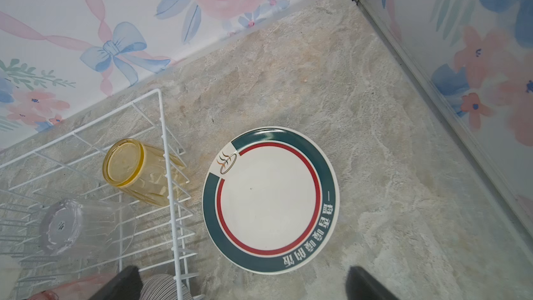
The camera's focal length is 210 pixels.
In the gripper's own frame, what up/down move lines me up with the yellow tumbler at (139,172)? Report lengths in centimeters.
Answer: down by 5.1 centimeters
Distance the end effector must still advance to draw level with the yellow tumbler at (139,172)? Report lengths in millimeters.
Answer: 172 millimeters
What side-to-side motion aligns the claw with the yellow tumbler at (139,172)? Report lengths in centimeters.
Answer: left by 12.8 centimeters
